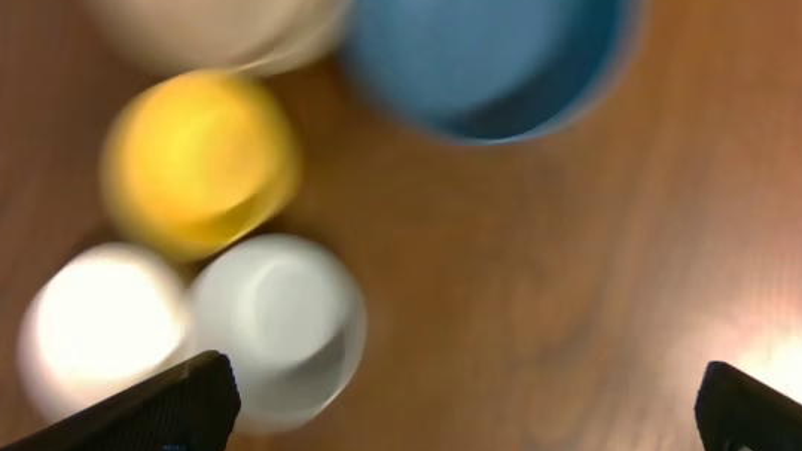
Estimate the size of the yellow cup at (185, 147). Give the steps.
True size ≈ 12.5 cm
Opposite edges: (148, 91), (243, 234)
Size in pixels = √((243 − 148)² + (234 − 91)²) = 172 px
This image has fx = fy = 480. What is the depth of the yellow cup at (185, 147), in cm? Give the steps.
Distance = focal length × true size ÷ size in pixels = 480 × 12.5 ÷ 172 = 34.9 cm
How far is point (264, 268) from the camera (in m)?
0.359
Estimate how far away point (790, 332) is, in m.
0.313
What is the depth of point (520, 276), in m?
0.337
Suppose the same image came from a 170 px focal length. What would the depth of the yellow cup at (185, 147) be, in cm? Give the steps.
Distance = focal length × true size ÷ size in pixels = 170 × 12.5 ÷ 172 = 12.4 cm
